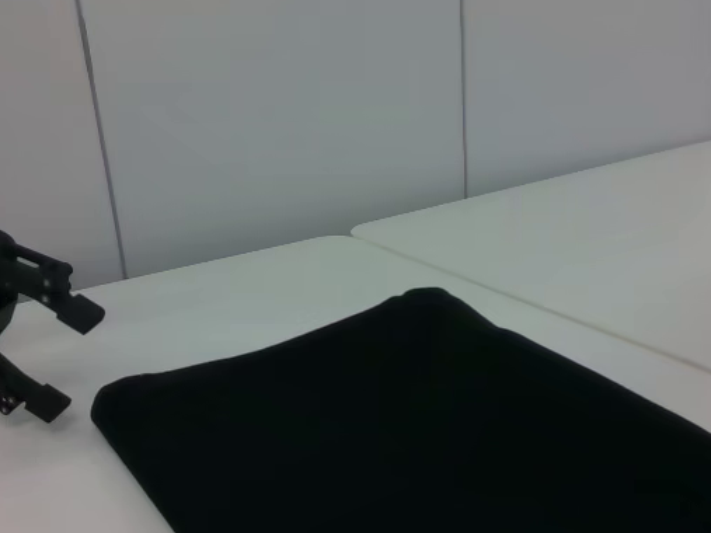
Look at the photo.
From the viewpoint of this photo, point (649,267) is 0.689 metres away.
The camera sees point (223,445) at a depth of 0.449 metres.
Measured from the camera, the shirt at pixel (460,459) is 0.425 metres away.
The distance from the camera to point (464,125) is 0.961 metres.
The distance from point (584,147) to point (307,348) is 0.610 metres.
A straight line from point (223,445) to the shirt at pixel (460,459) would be 0.124 metres long.
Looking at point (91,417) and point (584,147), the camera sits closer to point (91,417).
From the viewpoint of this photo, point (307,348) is 0.564 metres away.
